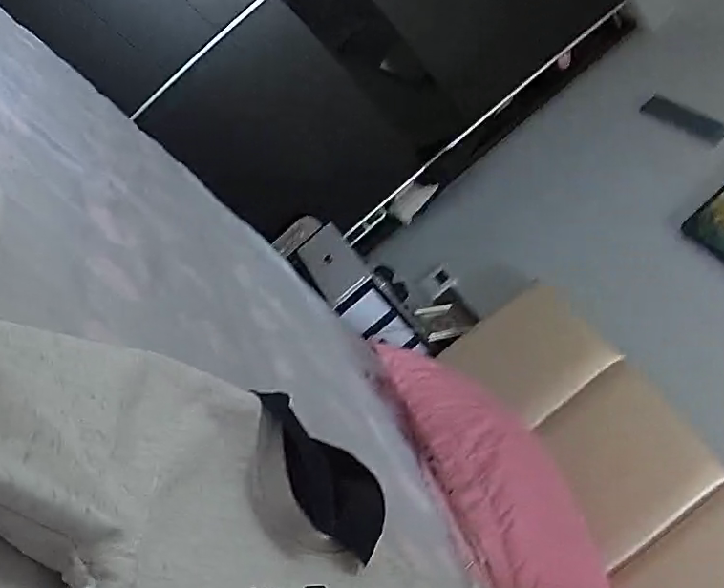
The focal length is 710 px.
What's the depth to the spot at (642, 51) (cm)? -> Somewhere near 268 cm.
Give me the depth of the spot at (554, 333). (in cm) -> The camera is 192 cm from the spot at (554, 333).
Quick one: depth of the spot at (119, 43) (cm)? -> The depth is 217 cm.
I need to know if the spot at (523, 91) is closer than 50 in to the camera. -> No.
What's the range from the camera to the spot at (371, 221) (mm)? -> Its depth is about 2790 mm.
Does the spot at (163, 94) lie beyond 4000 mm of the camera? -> No.
